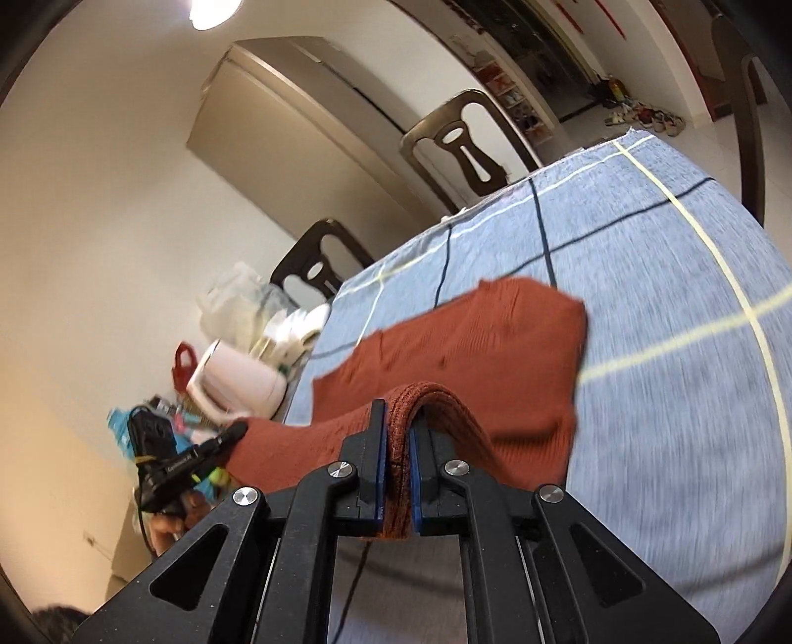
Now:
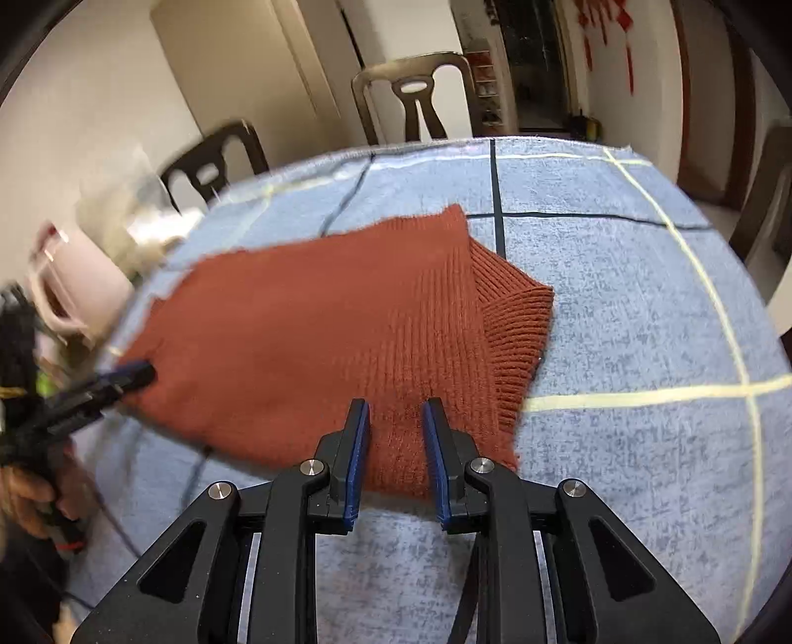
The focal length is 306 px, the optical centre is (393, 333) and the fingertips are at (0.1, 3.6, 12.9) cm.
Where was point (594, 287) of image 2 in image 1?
[614, 286]
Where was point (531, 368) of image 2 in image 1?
[574, 358]
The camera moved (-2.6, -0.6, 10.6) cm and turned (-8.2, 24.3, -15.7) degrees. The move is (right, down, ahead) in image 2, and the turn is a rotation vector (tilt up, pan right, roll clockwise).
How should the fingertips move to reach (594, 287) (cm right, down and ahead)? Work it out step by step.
Same point in image 1: (614, 286)
Lens distortion: too large to triangulate
Estimated depth ≈ 15.4 cm
Right of the camera ≈ 12.1 cm
Down from the camera ≈ -2.8 cm
From the fingertips = (right, down, depth) - fingertips = (12.1, -2.8, 15.4) - (0.1, 3.6, 12.9) = (12.0, -6.4, 2.5) cm
Would the fingertips close on that exact spot? no
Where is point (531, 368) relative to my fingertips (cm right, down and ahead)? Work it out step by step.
Same point in image 1: (574, 358)
Lens distortion: too large to triangulate
Estimated depth ≈ 12.7 cm
Right of the camera ≈ 6.2 cm
Down from the camera ≈ 1.6 cm
From the fingertips = (right, down, depth) - fingertips = (6.2, 1.6, 12.7) - (0.1, 3.6, 12.9) = (6.1, -2.0, -0.2) cm
Would the fingertips close on that exact spot? no
